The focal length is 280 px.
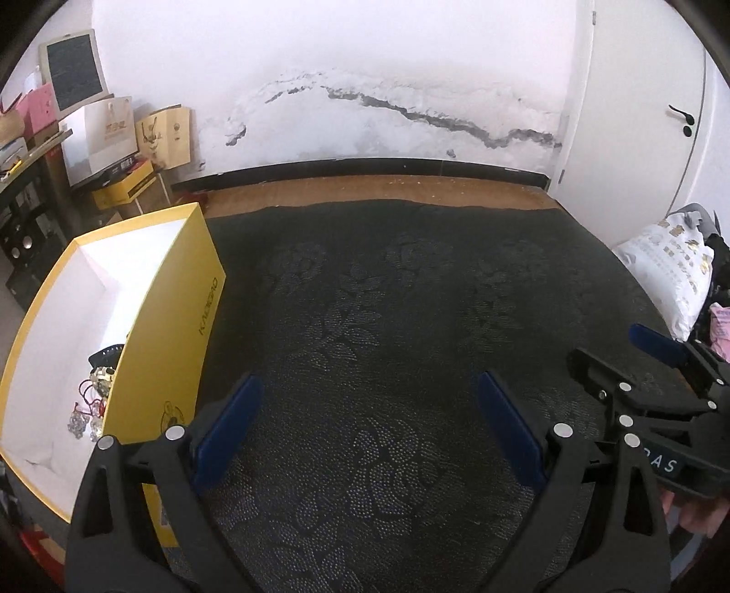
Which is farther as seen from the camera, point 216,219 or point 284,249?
point 216,219

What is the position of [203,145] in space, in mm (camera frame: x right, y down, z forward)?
(-912, -847, 1223)

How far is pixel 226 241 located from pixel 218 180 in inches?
54.00

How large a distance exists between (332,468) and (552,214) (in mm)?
581

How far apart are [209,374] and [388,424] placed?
17.2cm

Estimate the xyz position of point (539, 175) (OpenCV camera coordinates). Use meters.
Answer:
(1.203, -0.823, 1.531)

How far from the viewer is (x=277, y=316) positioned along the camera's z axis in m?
0.282

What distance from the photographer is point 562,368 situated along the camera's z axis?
0.238 m

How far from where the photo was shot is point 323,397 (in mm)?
225

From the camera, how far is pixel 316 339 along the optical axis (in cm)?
26.5

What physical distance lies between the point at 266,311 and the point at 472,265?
25.6 centimetres

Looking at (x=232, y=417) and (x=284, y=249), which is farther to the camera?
(x=284, y=249)

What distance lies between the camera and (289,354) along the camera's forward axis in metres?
0.253

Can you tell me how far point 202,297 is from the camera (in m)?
0.248

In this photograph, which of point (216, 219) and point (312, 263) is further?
point (216, 219)

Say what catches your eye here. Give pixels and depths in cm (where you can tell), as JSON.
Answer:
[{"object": "yellow box", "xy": [174, 319], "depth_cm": 18.9}, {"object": "white door", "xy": [648, 105]}, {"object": "dark patterned cloth", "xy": [388, 319], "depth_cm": 28.2}]

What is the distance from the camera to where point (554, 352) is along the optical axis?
252 millimetres

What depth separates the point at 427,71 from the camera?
107.8cm
